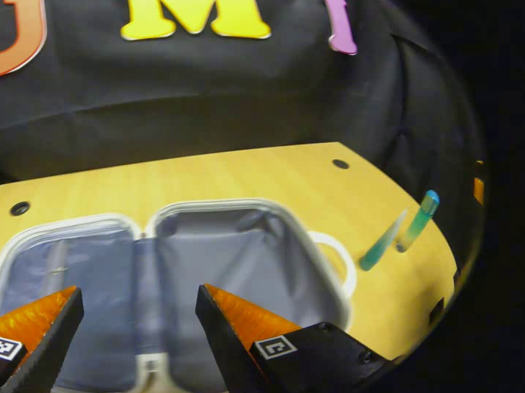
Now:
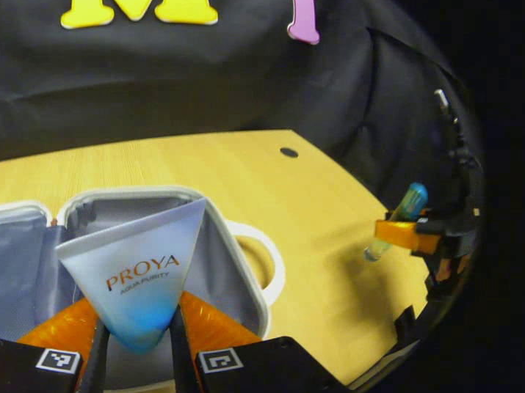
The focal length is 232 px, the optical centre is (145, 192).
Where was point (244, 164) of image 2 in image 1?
[304, 176]
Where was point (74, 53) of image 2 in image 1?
[136, 65]
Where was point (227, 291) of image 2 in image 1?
[307, 294]
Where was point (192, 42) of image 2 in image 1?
[249, 56]
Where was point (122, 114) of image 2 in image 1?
[186, 128]
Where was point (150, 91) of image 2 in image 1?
[212, 105]
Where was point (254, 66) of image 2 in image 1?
[303, 79]
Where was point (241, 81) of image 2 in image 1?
[293, 94]
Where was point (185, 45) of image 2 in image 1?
[241, 60]
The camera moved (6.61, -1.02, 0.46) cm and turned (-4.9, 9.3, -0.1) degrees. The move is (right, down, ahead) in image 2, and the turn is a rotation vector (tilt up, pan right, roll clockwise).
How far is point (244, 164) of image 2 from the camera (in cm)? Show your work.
Match in image 1: (304, 176)
Lens distortion: too large to triangulate
Estimated depth ≈ 49.1 cm
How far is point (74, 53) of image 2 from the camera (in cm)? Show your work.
Match in image 1: (136, 65)
Lens distortion: too large to triangulate
Estimated depth ≈ 39.8 cm
